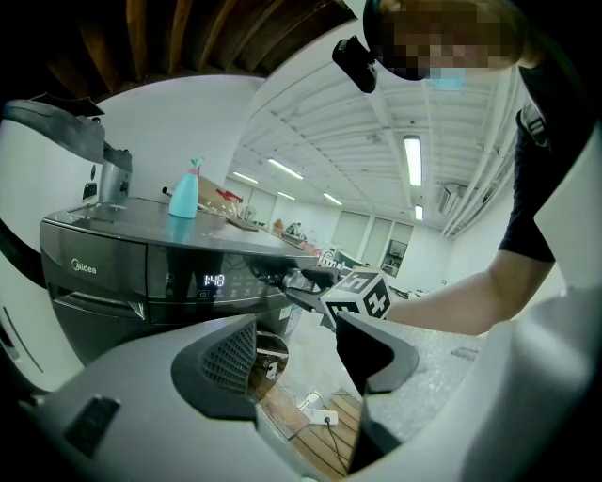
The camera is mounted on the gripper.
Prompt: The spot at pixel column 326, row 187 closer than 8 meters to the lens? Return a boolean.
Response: True

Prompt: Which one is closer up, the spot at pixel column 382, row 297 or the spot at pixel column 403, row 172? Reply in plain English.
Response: the spot at pixel column 382, row 297

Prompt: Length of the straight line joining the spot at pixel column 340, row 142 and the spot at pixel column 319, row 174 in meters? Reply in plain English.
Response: Around 1.90 meters.

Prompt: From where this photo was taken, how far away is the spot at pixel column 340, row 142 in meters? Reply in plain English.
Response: That's 2.36 meters.

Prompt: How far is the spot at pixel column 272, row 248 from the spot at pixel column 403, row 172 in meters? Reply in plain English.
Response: Somewhere around 3.03 meters.

